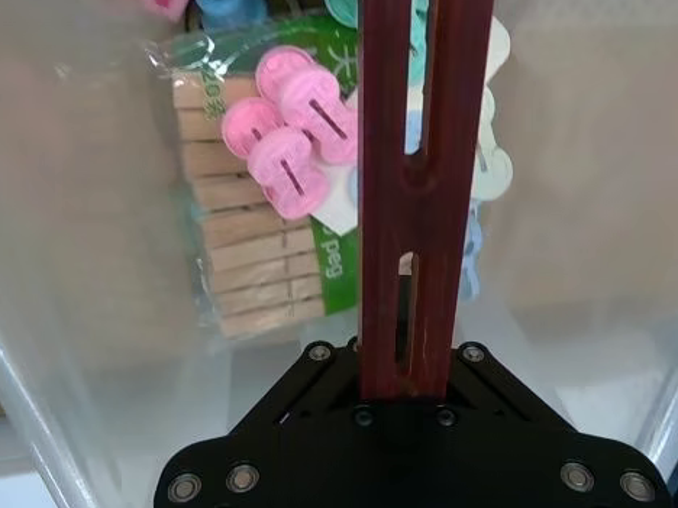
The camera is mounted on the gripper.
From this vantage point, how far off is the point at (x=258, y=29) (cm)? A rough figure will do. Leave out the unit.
22
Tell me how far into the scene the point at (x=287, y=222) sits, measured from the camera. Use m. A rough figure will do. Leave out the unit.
0.26
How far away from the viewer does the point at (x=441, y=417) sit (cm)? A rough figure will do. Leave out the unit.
13
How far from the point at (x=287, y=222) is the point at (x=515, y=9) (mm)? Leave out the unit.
148
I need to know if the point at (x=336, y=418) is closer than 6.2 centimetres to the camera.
No.
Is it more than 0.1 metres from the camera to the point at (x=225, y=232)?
Yes.
